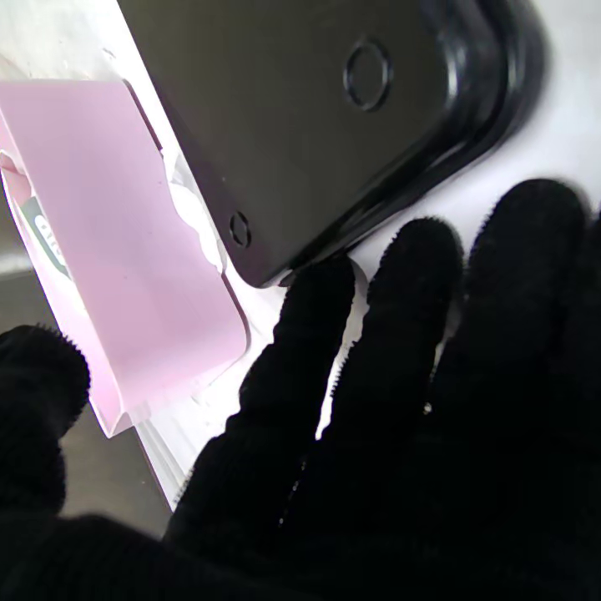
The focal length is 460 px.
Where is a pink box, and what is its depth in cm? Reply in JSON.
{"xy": [139, 297], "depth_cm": 18.6}
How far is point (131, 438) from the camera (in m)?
0.498
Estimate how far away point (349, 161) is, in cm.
11.7
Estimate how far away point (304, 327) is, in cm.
14.3
